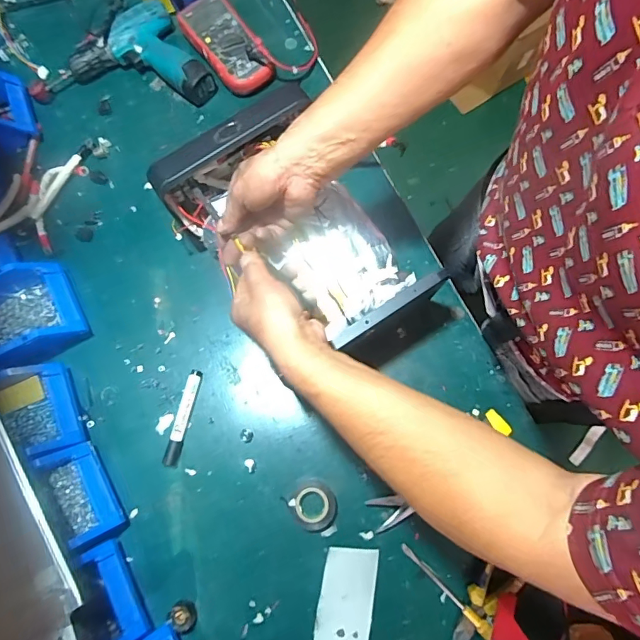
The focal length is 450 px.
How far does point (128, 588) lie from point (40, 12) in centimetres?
91.7

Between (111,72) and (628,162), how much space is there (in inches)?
31.68

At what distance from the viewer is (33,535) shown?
469 millimetres

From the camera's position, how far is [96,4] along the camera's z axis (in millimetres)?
776

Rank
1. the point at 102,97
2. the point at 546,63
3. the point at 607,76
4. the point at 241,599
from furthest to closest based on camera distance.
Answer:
the point at 102,97
the point at 241,599
the point at 546,63
the point at 607,76

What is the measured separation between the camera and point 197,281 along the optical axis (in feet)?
2.207

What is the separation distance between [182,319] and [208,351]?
63 millimetres

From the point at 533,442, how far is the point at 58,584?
56.4cm

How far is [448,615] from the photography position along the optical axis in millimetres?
558

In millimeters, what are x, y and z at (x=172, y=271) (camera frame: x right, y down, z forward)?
(-220, -72, 678)

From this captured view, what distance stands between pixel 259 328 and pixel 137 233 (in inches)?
14.79

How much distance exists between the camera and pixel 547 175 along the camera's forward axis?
0.302 meters

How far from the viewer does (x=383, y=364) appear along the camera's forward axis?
0.633m

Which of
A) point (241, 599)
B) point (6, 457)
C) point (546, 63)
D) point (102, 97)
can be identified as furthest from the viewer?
point (102, 97)

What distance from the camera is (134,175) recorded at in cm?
70.9

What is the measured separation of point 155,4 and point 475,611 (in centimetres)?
98.6

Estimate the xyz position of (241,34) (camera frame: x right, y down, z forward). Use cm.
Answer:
(-12.4, -44.9, 71.4)

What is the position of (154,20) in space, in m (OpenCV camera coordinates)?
(-0.266, -0.480, 0.725)

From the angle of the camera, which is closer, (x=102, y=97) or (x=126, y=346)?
(x=126, y=346)

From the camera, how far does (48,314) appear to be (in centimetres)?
62.7

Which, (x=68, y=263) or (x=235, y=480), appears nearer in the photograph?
(x=235, y=480)

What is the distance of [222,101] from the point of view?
735mm

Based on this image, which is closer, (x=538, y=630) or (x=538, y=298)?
(x=538, y=298)
